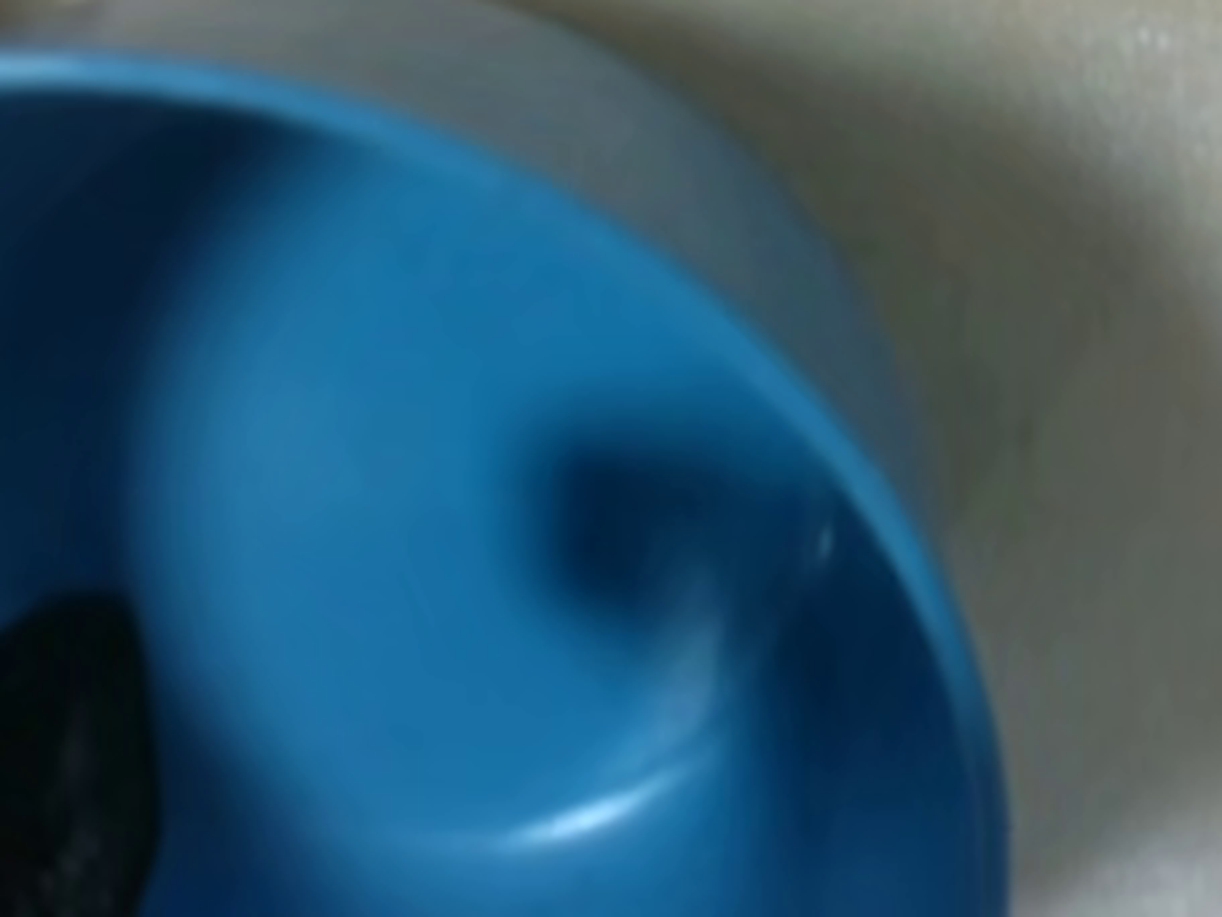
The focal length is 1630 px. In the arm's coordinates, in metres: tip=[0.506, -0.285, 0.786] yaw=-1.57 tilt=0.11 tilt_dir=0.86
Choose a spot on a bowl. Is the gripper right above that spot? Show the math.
Bowl: at (400, 516)
Where the gripper would land: (777, 429)
Offset right in the image ≈ -0.039 m
Offset up in the image ≈ -0.011 m
Image right, in the arm's axes = (cos(yaw), sin(yaw)) = (cos(-1.57), sin(-1.57)) = (0.001, -1.000)
Image up, in the arm's axes = (-sin(yaw), cos(yaw)) = (1.000, 0.001)
Move = offset right × image right + offset up × image up = -0.039 × (0.001, -1.000) + (-0.011) × (1.000, 0.001) = (-0.011, 0.039) m
Target = tip + move = (0.506, -0.285) + (-0.011, 0.039) = (0.495, -0.246) m
Length of the move = √((-0.011)² + 0.039²) = 0.041 m
Lined up (within 0.02 m)? 0.041 ≥ 0.02, so no
